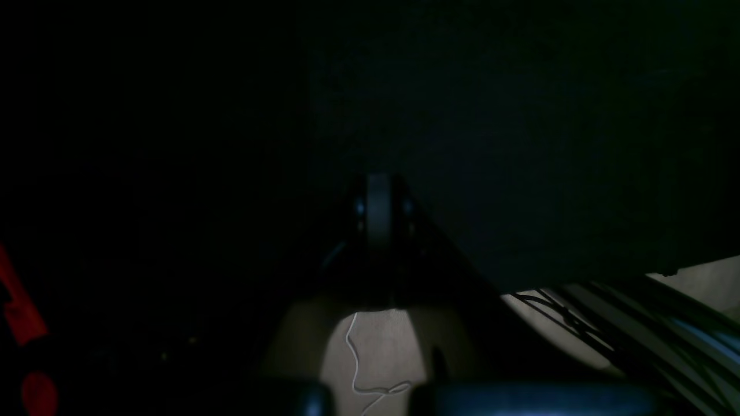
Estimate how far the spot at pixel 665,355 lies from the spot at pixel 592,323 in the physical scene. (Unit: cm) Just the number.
7.2
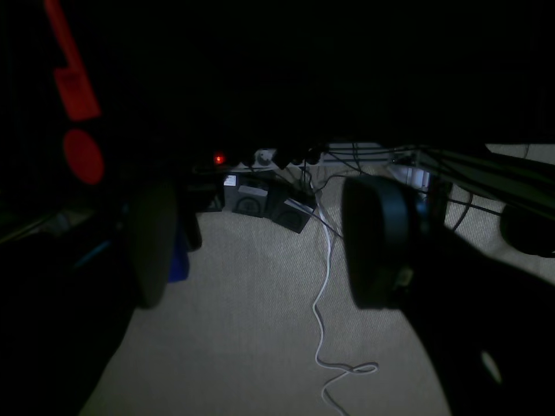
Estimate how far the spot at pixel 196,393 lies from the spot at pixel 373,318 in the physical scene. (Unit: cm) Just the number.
79.2
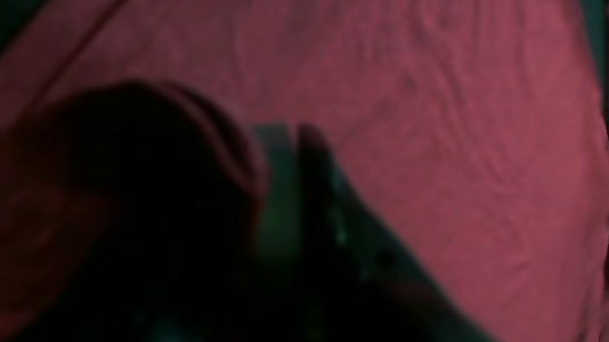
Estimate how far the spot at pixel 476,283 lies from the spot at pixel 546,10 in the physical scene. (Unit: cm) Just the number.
17.3
